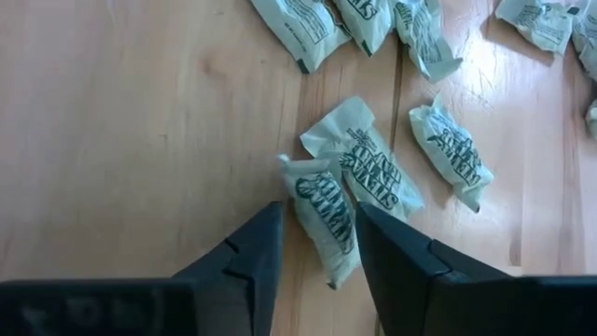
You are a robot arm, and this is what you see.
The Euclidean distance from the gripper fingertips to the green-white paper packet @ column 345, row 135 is 3.3 centimetres.
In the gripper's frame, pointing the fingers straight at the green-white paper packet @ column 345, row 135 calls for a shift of 0.9 centimetres to the right and 2.5 centimetres up.
